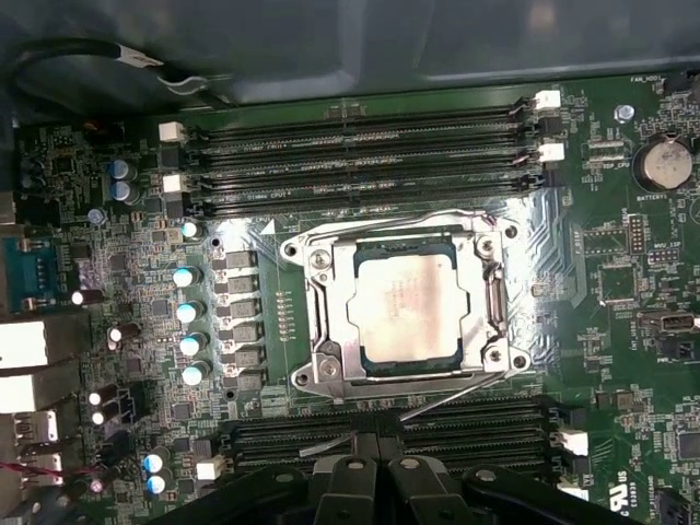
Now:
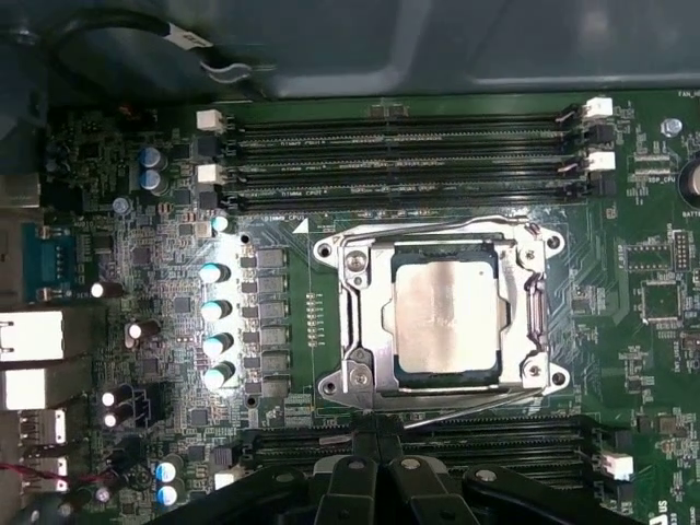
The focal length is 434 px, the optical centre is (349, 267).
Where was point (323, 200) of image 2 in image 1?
[287, 202]
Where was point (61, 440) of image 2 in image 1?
[54, 438]
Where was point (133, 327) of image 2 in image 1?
[114, 331]
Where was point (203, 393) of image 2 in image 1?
[185, 389]
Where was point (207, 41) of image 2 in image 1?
[157, 60]
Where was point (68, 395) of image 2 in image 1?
[57, 396]
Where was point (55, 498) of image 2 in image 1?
[53, 490]
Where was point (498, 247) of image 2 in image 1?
[456, 239]
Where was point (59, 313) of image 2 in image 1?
[41, 323]
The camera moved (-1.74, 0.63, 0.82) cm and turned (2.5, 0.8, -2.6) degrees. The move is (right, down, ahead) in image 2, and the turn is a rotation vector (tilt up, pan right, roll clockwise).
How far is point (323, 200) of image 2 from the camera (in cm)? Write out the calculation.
Same point in image 1: (287, 202)
Lens distortion: small
Corrected for the turn = (287, 202) rotated by (-2.5, -0.8, 2.6) degrees = (284, 218)
Shift in x = 284 - 323 = -39 px
Pixels from centre = 284 - 349 = -65 px
Depth = (focal length × move right - pixels from centre × move ahead) / shift = (434 × (-1.74) - (-65) × 0.82) / (-39) = (-755.16 - (-53.3)) / (-39) = -701.86 / (-39) = 18.0 cm
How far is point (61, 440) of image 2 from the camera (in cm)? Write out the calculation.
Same point in image 1: (54, 438)
Lens distortion: small
Corrected for the turn = (54, 438) rotated by (-2.5, -0.8, 2.6) degrees = (32, 448)
Shift in x = 32 - 61 = -29 px
Pixels from centre = 32 - 349 = -317 px
Depth = (focal length × move right - pixels from centre × move ahead) / shift = (434 × (-1.74) - (-317) × 0.82) / (-29) = (-755.16 - (-259.94)) / (-29) = -495.22 / (-29) = 17.1 cm
